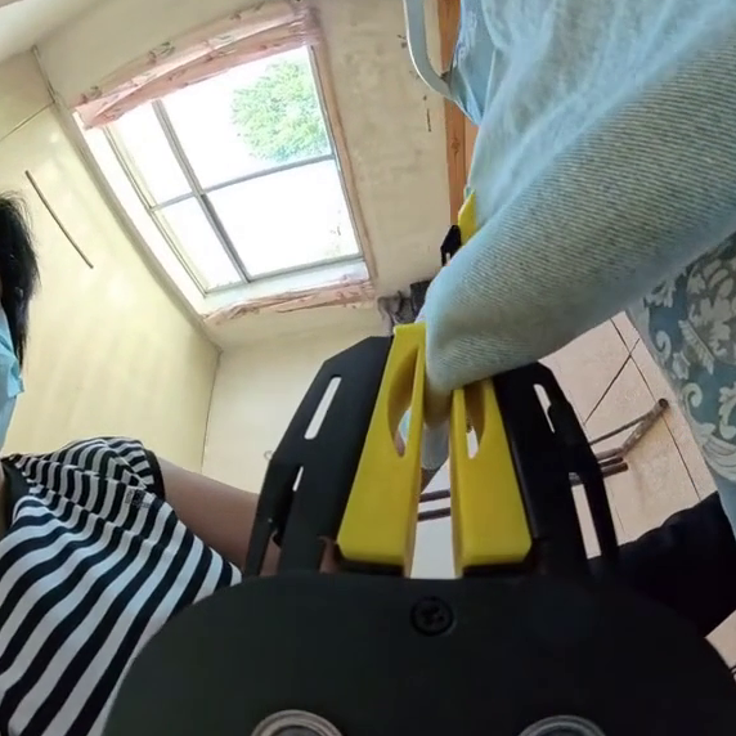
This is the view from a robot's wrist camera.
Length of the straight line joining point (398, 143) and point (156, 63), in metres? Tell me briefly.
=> Close to 2.43 m.
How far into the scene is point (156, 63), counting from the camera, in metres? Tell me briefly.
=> Depth: 2.19 m.
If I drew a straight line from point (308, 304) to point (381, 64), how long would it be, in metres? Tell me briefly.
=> Just about 2.97 m.
